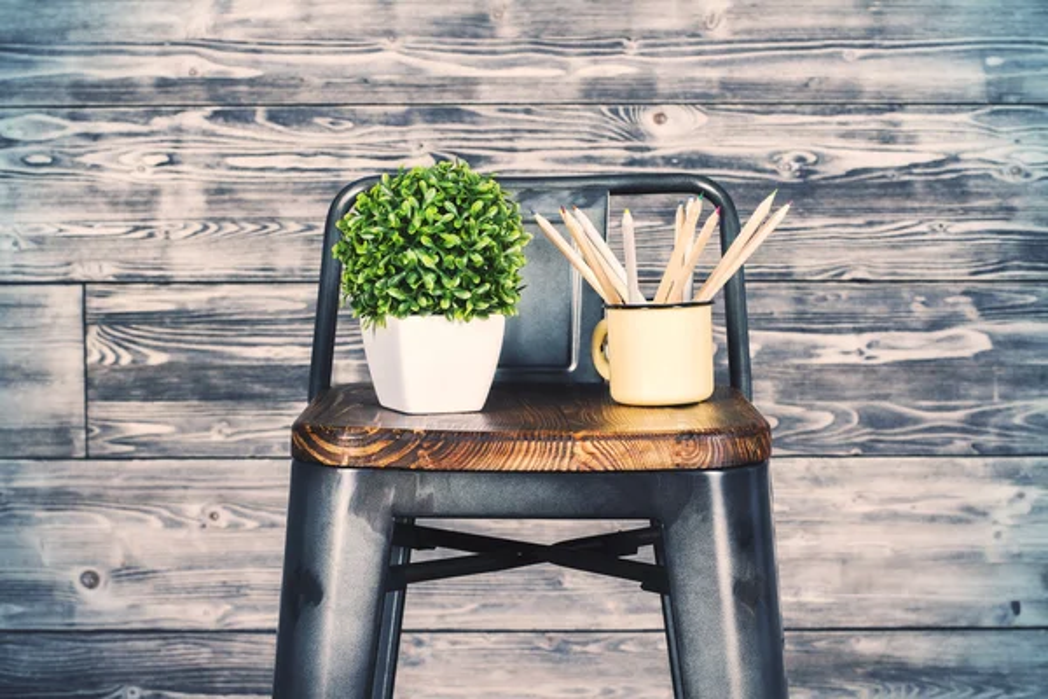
Estimate the camera's range to the yellow enamel mug at pixel <655, 353>. Measure in m. Just the number.

1.128

Work out how long the wooden stool seat at pixel <533, 432> is. Measure in m. Just the number.

0.312

Can you estimate how wide the yellow enamel mug at pixel <655, 353> actually is, in m? Just the number.

0.085

How distant is the wooden stool seat at pixel <533, 432> from the yellow enamel mug at pixel <655, 353>, in m? Just the number.

0.141

Depth reading at the wooden pencil at pixel <741, 240>, in m? Just the number.

1.140

How wide does the hand have to open to take the wooden pencil at pixel <741, 240>, in m? Just the number.

0.007

How wide is the white ceramic pot at pixel <434, 362>, for grasping purposes, in m? Just the number.

0.088

